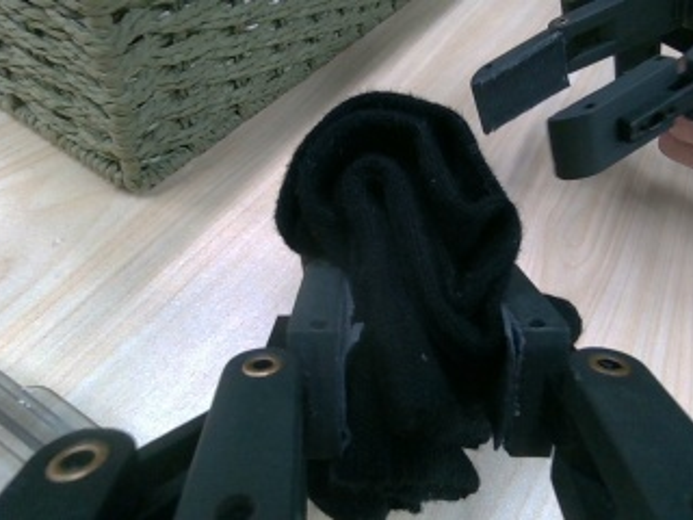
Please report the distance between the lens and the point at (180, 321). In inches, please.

6.1 in

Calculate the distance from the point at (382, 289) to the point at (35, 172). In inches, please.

6.4 in

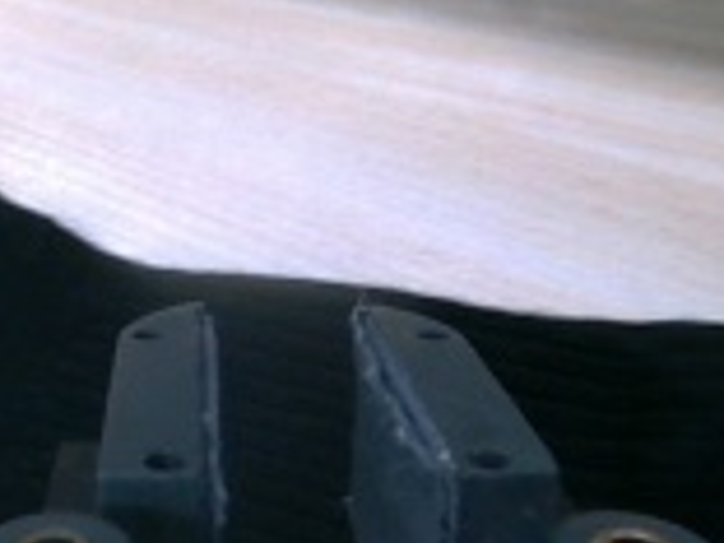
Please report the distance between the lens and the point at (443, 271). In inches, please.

5.6 in

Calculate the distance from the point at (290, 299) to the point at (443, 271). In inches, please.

0.8 in

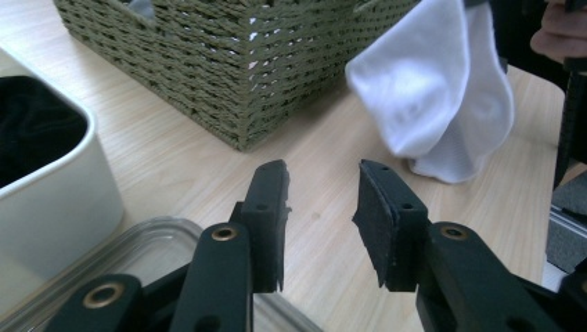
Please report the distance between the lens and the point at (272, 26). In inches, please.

7.4 in

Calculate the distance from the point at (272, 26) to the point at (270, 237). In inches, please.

6.1 in

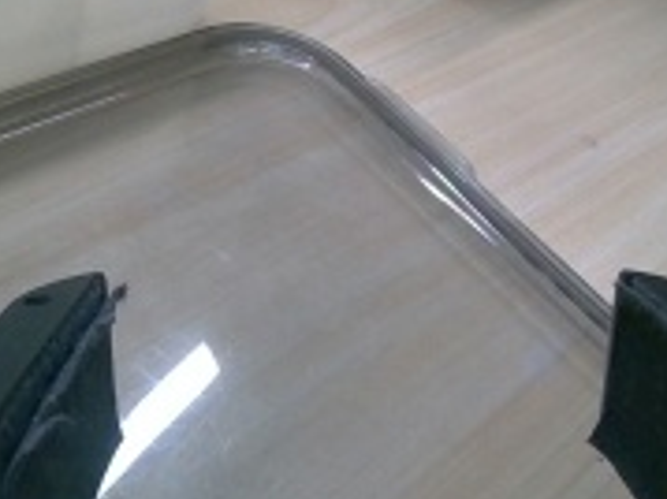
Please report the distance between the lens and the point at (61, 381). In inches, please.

3.2 in

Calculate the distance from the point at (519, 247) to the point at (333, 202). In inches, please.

2.1 in

